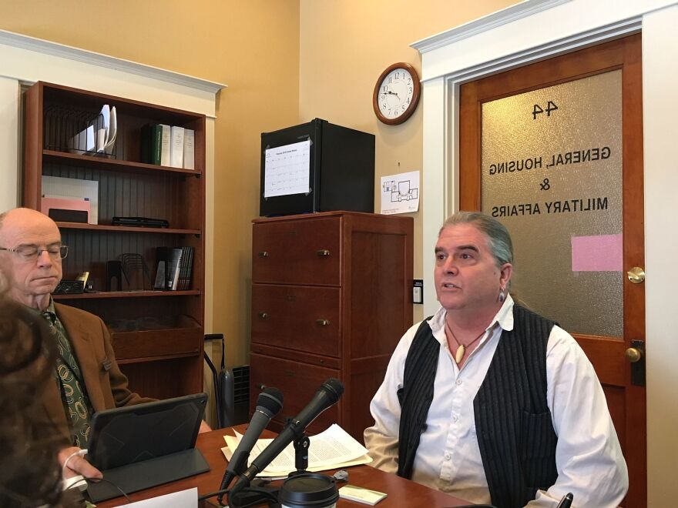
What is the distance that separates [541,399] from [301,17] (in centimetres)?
336

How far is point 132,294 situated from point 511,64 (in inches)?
88.8

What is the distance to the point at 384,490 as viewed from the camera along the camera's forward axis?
4.05 ft

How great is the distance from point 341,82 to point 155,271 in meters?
1.70

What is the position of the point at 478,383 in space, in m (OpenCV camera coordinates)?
(0.40, 0.37, 1.54)

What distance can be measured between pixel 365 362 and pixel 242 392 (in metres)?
1.10

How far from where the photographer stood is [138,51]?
10.4 ft

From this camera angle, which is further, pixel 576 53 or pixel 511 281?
pixel 576 53

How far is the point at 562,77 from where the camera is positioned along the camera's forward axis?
8.19 ft

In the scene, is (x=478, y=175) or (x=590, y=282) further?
(x=478, y=175)

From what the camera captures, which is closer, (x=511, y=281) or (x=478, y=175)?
(x=511, y=281)

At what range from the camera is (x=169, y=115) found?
310 cm

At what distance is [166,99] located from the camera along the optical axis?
3225mm

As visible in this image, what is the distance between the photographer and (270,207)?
3197 millimetres

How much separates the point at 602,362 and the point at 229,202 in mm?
2381

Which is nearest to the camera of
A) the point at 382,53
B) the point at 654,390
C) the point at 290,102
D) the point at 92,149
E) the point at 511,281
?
the point at 511,281

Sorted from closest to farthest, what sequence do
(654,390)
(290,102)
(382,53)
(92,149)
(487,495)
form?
(487,495) → (654,390) → (92,149) → (382,53) → (290,102)

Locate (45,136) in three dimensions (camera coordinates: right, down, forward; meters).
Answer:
(-1.52, -0.61, 2.78)

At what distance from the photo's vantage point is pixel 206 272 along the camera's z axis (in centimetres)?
340

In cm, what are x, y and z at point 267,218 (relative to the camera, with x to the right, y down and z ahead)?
(-41, -20, 312)

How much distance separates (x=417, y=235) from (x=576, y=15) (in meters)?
1.30

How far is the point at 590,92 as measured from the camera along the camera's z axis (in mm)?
2402

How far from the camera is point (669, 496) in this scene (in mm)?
2021
